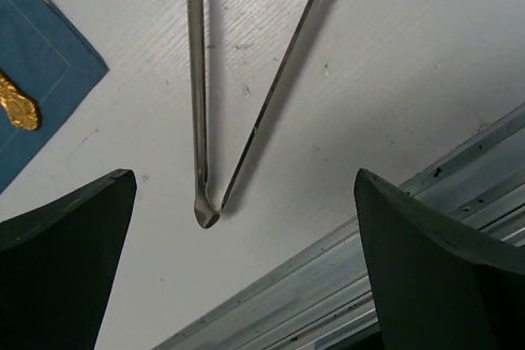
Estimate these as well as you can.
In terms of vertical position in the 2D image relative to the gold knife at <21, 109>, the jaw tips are further down.
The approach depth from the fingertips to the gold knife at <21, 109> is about 0.124 meters.
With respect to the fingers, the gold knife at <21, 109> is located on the left.
